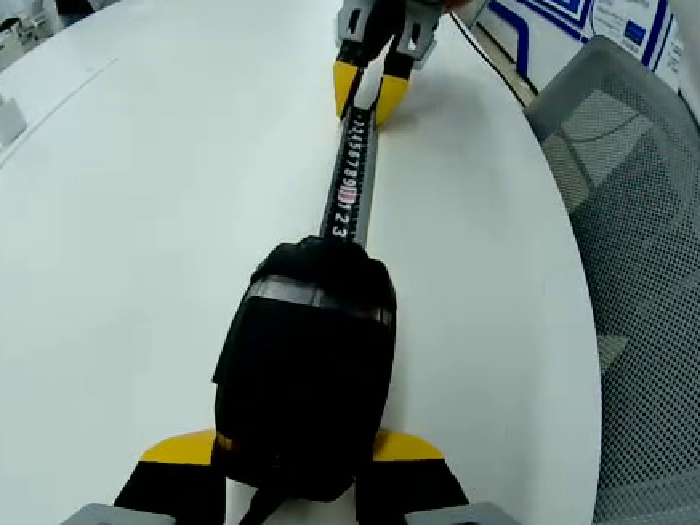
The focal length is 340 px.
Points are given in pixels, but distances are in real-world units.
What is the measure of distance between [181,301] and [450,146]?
24.4 centimetres

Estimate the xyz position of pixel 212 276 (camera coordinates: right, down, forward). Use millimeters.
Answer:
(-77, 7, 179)

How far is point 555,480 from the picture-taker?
0.446 feet

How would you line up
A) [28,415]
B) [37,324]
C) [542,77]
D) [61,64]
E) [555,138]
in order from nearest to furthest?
[28,415] → [37,324] → [555,138] → [61,64] → [542,77]

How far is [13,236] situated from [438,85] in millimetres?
456

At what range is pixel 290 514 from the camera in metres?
0.116

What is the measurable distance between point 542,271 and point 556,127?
230 mm

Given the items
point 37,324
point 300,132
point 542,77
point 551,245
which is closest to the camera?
point 37,324

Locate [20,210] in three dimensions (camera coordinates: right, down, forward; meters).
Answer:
(-0.284, -0.051, 0.188)

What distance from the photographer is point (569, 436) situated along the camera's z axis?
0.493ft

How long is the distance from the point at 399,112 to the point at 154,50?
1.285ft

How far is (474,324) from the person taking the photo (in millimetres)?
183

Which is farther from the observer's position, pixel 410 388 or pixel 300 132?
pixel 300 132

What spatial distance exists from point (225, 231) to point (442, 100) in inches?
10.66

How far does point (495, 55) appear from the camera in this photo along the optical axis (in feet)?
8.938

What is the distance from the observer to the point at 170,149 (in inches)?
9.38

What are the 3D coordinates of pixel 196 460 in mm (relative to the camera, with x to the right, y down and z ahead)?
(-42, 56, 77)

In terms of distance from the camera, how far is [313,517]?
0.116 metres

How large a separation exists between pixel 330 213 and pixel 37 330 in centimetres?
20.3

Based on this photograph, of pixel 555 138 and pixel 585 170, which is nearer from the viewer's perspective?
pixel 585 170

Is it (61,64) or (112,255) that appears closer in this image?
(112,255)

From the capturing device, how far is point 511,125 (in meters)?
0.321

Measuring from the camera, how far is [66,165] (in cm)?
22.2
